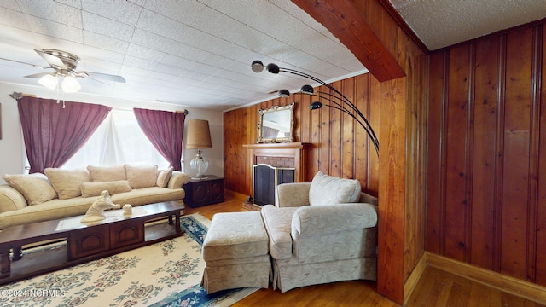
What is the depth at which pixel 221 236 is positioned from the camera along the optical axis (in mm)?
1618

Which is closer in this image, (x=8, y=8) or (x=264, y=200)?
(x=8, y=8)

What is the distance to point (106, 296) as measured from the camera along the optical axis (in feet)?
5.28

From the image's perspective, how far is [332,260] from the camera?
1688mm

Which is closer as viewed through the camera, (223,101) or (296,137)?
(296,137)

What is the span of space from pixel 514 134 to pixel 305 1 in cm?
201

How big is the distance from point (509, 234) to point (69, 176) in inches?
205

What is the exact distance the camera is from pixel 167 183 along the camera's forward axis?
12.2 feet

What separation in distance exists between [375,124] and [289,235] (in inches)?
64.8

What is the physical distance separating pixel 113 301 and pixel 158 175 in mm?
2545

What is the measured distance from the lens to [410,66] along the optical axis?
1.61 m

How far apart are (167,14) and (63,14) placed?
2.41 feet

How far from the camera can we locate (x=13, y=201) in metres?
2.35

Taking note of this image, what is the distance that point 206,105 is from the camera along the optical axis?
14.5 ft

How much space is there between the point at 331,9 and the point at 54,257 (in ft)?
11.2

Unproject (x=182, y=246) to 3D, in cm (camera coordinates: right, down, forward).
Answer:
(-110, 114, 241)

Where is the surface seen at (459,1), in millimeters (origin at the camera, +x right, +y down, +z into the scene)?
(1188, -970, 1261)

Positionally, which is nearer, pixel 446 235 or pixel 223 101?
pixel 446 235

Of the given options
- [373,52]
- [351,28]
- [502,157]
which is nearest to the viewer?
[351,28]

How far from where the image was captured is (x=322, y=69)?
241 centimetres

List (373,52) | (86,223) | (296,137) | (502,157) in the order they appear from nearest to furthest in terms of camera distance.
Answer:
(373,52) → (502,157) → (86,223) → (296,137)

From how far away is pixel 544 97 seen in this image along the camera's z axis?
1484 millimetres

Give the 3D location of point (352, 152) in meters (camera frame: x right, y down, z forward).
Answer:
(1.03, -0.02, 2.56)
